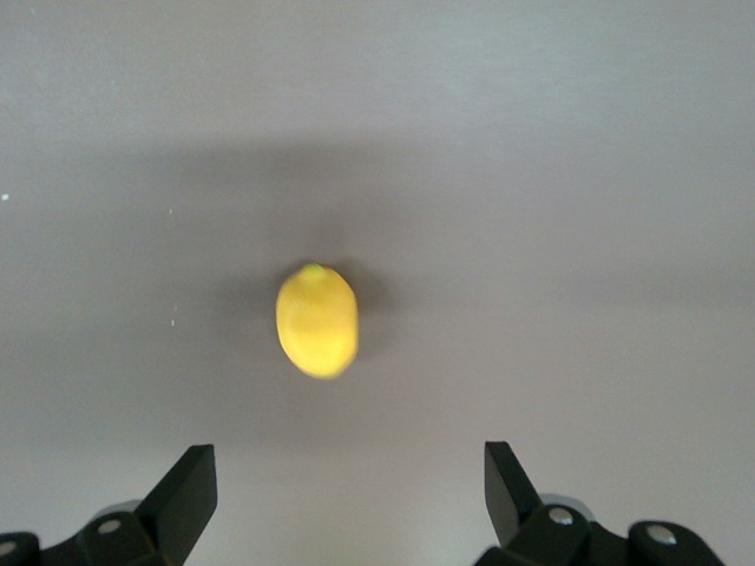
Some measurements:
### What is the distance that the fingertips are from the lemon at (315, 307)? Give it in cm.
I'd put it at 17.6 cm.

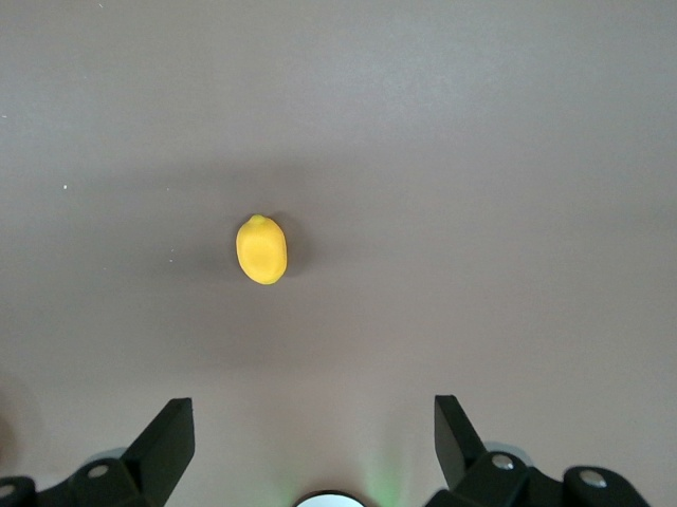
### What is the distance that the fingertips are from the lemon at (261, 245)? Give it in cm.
I'd put it at 35.8 cm.

